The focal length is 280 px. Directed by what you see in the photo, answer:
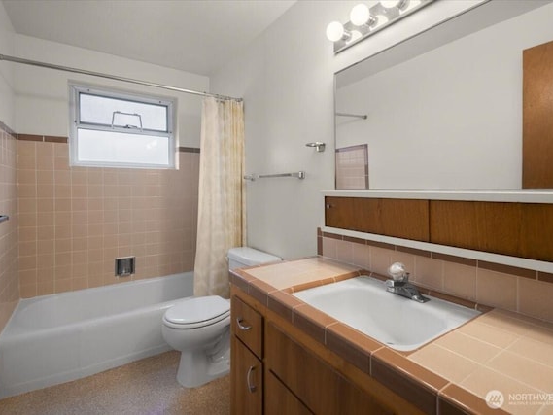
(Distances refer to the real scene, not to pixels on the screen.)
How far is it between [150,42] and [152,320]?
7.29ft

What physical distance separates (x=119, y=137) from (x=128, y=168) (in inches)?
13.2

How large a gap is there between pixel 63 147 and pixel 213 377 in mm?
2192

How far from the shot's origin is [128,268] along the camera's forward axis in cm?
264

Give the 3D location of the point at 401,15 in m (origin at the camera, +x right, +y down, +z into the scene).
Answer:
(0.55, -0.85, 1.27)

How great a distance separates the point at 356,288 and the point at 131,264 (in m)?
2.25

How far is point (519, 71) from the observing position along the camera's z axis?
923 mm

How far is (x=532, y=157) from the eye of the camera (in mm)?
896

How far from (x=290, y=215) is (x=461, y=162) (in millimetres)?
1090

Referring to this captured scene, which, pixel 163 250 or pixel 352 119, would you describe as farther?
pixel 163 250

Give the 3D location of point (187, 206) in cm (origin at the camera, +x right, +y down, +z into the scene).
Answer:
(-94, -1, 295)

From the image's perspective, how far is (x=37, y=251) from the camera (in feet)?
7.38

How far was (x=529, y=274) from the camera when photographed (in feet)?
2.90

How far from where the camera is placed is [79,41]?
2.28m

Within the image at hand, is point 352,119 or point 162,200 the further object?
point 162,200

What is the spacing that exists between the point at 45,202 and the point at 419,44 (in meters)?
2.79

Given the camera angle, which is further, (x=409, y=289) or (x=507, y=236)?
(x=409, y=289)

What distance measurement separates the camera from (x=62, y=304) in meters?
2.32

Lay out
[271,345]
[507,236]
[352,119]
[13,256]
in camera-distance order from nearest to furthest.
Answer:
[507,236] → [271,345] → [352,119] → [13,256]

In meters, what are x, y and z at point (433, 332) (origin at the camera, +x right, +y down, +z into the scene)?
(0.52, 0.41, 0.95)

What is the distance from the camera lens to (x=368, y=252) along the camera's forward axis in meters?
1.37

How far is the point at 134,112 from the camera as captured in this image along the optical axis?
9.01ft

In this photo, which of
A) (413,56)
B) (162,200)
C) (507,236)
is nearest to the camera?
(507,236)
